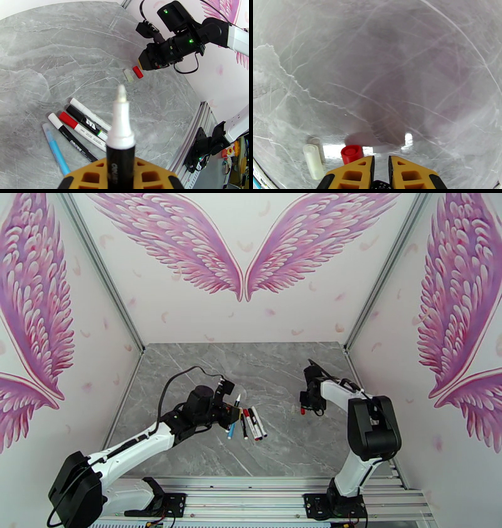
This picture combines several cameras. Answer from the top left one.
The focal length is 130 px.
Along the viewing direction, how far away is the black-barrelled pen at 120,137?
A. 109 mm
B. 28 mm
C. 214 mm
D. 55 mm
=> D
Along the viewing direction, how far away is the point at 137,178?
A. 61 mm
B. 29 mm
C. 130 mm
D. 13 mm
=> A
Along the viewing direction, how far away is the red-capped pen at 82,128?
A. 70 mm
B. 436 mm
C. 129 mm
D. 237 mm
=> D
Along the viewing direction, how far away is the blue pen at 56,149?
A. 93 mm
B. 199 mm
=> B
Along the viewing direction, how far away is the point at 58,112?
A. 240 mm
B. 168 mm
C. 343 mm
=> A
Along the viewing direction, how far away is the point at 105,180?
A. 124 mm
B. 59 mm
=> B
